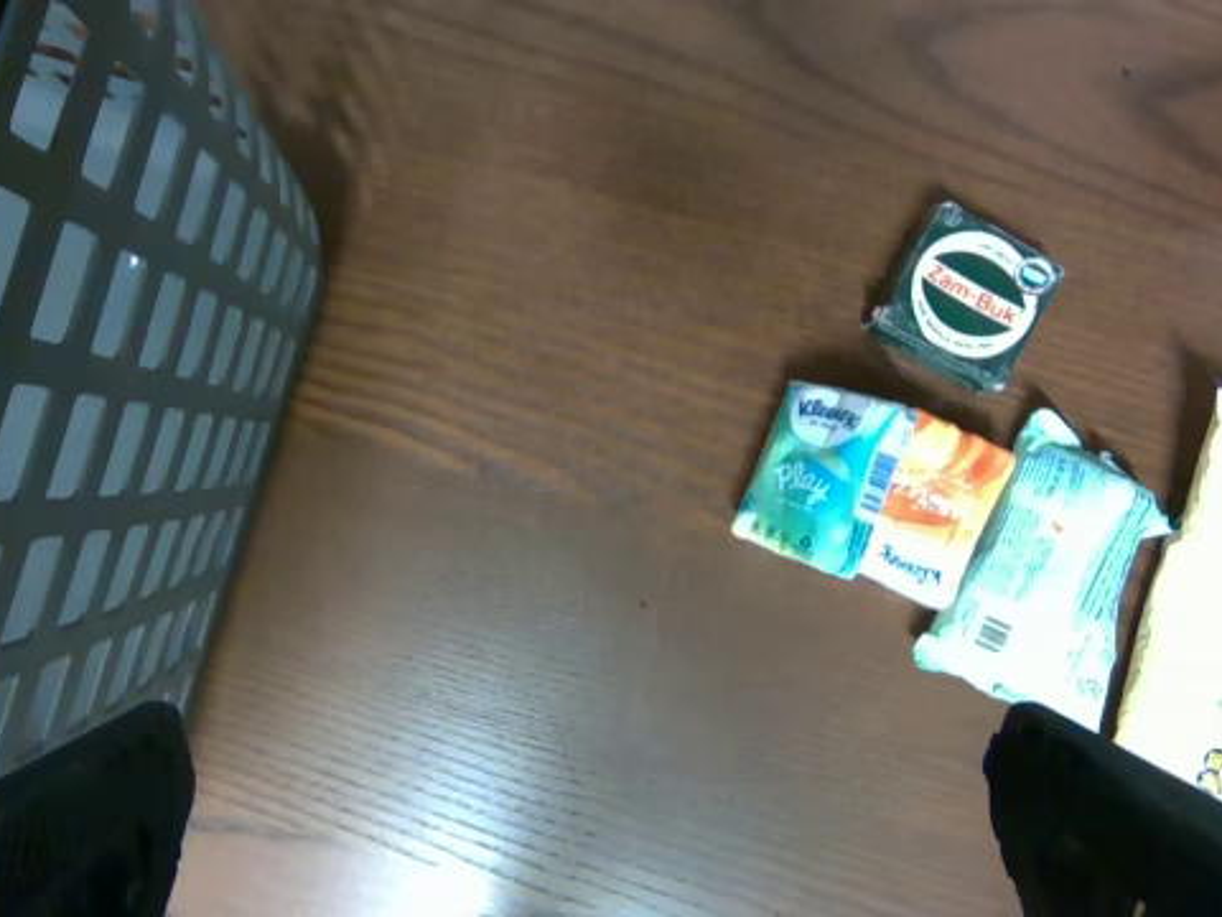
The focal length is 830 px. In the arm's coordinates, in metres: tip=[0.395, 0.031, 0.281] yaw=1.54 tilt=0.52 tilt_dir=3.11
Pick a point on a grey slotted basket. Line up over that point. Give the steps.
Grey slotted basket: pixel (11, 480)
Where the gripper would land: (578, 574)
Offset right in the picture ≈ -0.129 m
Offset up in the picture ≈ 0.033 m
Picture right, in the arm's axes = (cos(yaw), sin(yaw)) = (cos(1.54), sin(1.54)) = (0.031, 1.000)
Picture up, in the arm's axes = (-sin(yaw), cos(yaw)) = (-1.000, 0.031)
Move = offset right * picture right + offset up * picture up = -0.129 * (0.031, 1.000) + 0.033 * (-1.000, 0.031) = (-0.037, -0.128) m
Goal = tip + move = (0.395, 0.031) + (-0.037, -0.128) = (0.358, -0.097) m
Distance to move = sqrt((-0.037)^2 + (-0.128)^2) = 0.133 m
Lined up before the move (within 0.02 m)? 0.133 >= 0.02, so no
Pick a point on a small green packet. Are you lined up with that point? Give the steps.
Small green packet: pixel (973, 289)
Where the gripper would land: (578, 574)
Offset right in the picture ≈ 0.171 m
Offset up in the picture ≈ 0.127 m
Picture right, in the arm's axes = (cos(yaw), sin(yaw)) = (cos(1.54), sin(1.54)) = (0.031, 1.000)
Picture up, in the arm's axes = (-sin(yaw), cos(yaw)) = (-1.000, 0.031)
Move = offset right * picture right + offset up * picture up = 0.171 * (0.031, 1.000) + 0.127 * (-1.000, 0.031) = (-0.122, 0.175) m
Goal = tip + move = (0.395, 0.031) + (-0.122, 0.175) = (0.273, 0.206) m
Distance to move = sqrt((-0.122)^2 + 0.175^2) = 0.213 m
Lined up (within 0.02 m)? 0.213 >= 0.02, so no
